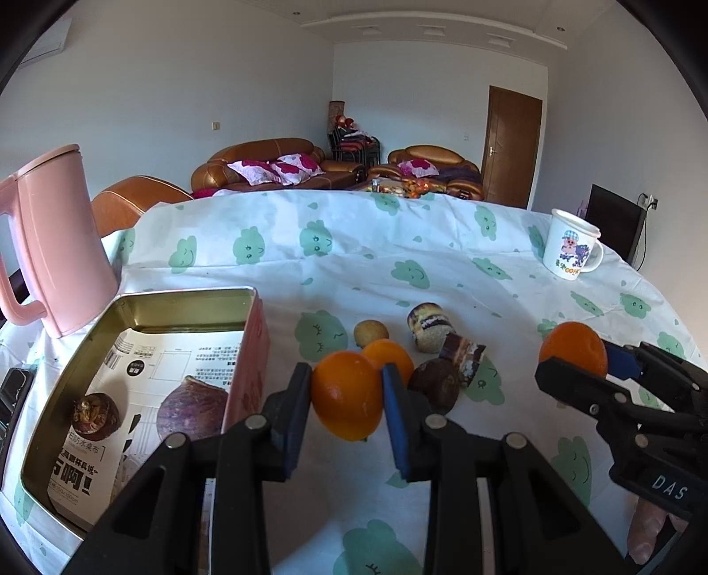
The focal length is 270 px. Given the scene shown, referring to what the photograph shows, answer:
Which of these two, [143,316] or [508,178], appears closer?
[143,316]

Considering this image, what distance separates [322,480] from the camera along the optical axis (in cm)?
12.6

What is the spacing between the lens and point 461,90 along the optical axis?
9.541 ft

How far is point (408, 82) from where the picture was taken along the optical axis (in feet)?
10.271

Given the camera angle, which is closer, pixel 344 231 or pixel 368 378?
pixel 368 378

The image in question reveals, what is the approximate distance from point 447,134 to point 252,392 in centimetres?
449.3

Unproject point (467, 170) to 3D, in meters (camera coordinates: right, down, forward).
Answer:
(1.658, -1.798, 3.114)

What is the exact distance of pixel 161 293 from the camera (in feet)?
0.638

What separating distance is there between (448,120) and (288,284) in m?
4.399

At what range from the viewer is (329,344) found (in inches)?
8.41

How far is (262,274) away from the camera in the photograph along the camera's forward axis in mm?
304

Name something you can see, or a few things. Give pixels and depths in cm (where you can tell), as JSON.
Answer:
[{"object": "kettle", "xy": [58, 248]}, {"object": "mug", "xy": [570, 248], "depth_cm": 30.8}, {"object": "table", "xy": [442, 274], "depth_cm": 31.9}, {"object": "tin box", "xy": [248, 336], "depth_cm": 15.8}]

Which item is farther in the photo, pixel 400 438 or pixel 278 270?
pixel 278 270

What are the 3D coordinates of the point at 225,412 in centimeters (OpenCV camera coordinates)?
(-5.6, 5.1, 10.9)

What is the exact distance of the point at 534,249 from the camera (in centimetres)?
39.6

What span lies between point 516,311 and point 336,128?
4267mm

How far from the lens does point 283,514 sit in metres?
0.107

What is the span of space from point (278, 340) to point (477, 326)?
182 millimetres
